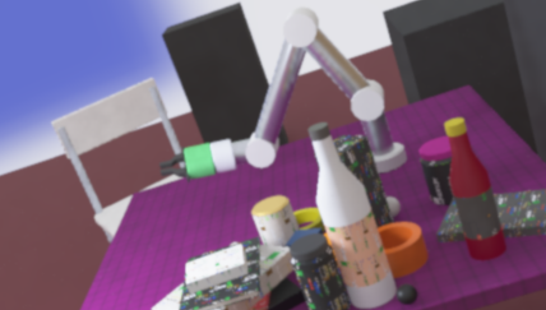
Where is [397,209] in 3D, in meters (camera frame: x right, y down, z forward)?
(0.237, 0.105, 1.444)

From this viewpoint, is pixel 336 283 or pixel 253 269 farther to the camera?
pixel 253 269

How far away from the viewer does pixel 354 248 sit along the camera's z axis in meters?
1.16

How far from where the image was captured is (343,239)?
1.16 meters

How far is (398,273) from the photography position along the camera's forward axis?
124.7 cm

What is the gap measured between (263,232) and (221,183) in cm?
56.9

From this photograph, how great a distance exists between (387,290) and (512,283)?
189 mm

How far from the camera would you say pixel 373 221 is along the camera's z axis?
1.17 meters

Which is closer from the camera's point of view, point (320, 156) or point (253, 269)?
point (320, 156)

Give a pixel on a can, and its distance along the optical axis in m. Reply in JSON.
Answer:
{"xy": [274, 221], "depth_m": 1.404}

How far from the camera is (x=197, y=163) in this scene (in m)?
1.76

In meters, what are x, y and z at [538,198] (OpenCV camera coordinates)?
(0.458, 0.075, 1.303)

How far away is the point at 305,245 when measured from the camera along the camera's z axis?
46.33 inches

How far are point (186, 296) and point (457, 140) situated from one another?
0.51 metres

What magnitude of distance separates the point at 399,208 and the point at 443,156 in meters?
0.14

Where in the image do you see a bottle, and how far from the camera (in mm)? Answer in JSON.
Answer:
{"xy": [351, 226], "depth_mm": 1144}

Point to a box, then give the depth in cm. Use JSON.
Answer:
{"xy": [216, 268], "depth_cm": 127.2}

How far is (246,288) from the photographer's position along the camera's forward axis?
121.7 cm

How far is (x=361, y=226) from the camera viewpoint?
114.8cm
